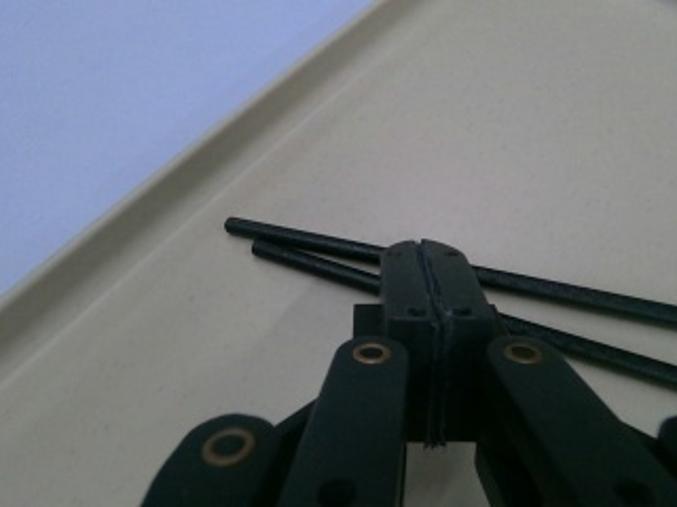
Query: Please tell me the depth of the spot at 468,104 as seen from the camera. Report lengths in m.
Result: 0.142m.
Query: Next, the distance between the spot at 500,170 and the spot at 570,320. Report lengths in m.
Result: 0.047m.
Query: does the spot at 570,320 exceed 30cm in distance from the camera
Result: Nope.
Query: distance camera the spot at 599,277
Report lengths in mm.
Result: 113mm.
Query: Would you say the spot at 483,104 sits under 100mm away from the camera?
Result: Nope.
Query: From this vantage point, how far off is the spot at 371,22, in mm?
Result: 152mm.
